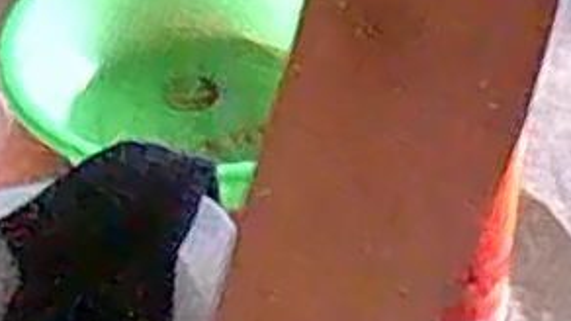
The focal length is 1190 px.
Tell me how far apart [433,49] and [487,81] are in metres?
0.023

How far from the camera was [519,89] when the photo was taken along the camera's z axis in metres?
0.426

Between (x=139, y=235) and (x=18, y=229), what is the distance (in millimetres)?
58

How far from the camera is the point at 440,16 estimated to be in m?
0.410

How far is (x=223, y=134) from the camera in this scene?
42.05 inches

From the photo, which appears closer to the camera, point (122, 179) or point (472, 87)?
point (472, 87)

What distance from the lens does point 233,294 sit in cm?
41.9

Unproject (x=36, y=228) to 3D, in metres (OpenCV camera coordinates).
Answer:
(-0.119, 0.032, 0.572)

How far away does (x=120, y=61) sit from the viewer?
3.510 feet

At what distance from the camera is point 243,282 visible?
0.417 m

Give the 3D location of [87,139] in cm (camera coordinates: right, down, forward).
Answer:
(-17.4, -1.8, 104.6)

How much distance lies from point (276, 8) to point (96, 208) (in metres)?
0.550

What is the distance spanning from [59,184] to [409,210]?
0.222 meters

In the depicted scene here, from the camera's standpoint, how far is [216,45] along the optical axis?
108.9 cm

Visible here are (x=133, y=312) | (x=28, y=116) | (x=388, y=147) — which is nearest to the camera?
(x=388, y=147)

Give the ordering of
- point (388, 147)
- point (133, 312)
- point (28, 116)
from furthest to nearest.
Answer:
1. point (28, 116)
2. point (133, 312)
3. point (388, 147)

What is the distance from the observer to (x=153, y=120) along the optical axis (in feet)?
3.481

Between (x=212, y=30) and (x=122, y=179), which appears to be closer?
(x=122, y=179)

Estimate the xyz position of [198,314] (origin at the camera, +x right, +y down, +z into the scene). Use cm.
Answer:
(-4.2, 7.3, 57.0)

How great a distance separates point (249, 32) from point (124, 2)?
0.117 metres

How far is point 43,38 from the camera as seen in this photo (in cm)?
105.6

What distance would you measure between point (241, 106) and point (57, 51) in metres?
0.169

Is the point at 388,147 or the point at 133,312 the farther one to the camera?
the point at 133,312
